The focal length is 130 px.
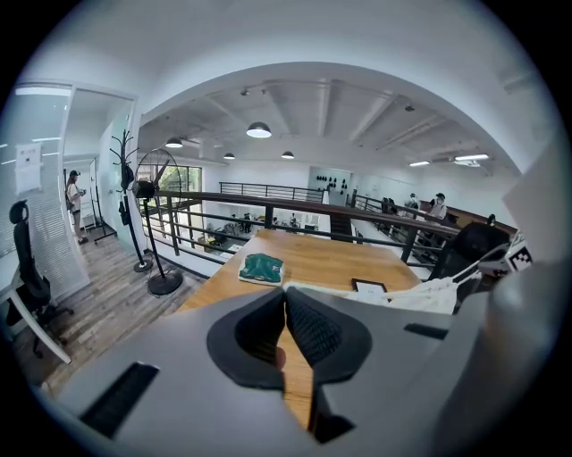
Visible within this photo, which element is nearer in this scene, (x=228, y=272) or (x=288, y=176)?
(x=228, y=272)

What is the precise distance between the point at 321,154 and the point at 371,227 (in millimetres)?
3819

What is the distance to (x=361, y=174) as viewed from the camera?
18.466 feet

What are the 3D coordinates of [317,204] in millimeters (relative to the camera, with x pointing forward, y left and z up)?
(1009, -258, 152)

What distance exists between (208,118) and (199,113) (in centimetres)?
40.0

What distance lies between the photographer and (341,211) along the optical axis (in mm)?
965

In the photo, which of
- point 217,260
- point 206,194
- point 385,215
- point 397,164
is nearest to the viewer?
point 385,215

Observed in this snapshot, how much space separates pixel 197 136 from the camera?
377.6 cm

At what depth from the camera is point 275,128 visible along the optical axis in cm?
469.2

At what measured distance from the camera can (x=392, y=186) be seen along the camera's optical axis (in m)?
5.324

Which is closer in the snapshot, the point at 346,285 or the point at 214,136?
the point at 346,285

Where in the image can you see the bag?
(433,295)

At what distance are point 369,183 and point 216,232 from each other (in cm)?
683.4

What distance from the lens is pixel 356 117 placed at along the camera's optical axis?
3405mm

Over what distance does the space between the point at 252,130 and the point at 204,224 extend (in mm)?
5318

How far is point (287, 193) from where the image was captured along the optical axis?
6618 mm

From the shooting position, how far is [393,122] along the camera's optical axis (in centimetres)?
288.5

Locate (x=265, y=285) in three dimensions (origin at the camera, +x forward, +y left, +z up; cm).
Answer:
(46.3, 6.5, -22.0)
